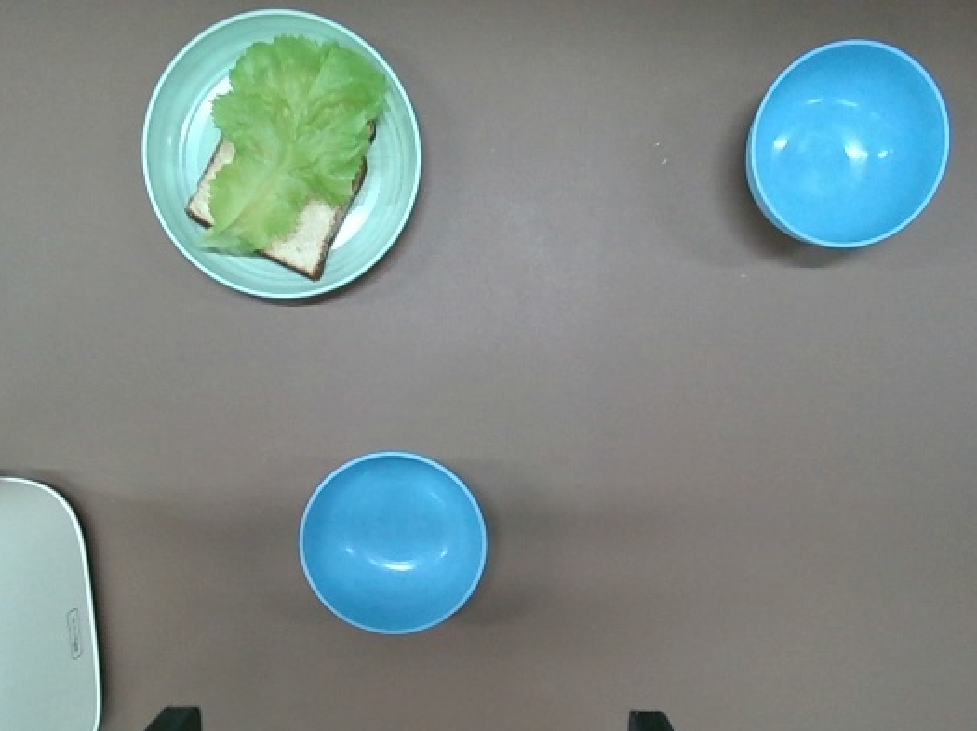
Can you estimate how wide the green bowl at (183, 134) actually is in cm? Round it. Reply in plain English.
Best guess: 20cm.
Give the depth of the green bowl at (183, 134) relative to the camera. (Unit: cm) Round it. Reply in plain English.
It's 52cm away.
